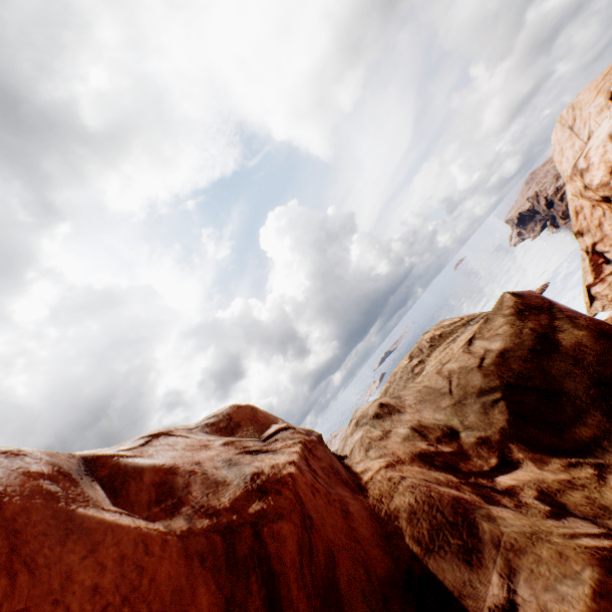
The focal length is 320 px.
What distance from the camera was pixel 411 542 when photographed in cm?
436

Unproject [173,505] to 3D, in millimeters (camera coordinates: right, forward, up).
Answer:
(-1646, 3983, -2475)

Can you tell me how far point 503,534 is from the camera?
381cm

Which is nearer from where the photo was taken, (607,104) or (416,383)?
(416,383)

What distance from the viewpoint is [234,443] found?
21.4 feet

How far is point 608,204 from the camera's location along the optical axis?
90.8 feet

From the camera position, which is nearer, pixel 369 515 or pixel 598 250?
pixel 369 515

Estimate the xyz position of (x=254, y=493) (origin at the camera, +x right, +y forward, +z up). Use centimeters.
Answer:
(-69, 432, -253)

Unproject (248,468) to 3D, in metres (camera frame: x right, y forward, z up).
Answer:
(-0.93, 5.21, -2.64)

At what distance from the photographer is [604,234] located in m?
57.1

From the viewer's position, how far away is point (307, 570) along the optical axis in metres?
3.49

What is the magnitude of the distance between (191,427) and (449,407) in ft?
21.7

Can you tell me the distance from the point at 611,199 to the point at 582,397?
100 feet

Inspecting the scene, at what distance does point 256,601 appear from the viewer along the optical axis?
3.12m

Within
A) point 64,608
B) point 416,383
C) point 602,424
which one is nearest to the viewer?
point 64,608

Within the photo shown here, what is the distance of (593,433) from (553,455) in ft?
2.54

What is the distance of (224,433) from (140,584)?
5190 mm

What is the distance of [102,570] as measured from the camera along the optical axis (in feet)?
8.98

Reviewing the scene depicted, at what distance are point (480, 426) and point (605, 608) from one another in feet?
14.7

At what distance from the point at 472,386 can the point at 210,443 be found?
6.21 metres

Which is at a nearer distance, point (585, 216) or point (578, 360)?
point (578, 360)

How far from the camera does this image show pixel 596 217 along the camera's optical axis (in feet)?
187

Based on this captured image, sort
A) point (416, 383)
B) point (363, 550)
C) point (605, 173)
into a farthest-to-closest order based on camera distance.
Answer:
point (605, 173) → point (416, 383) → point (363, 550)
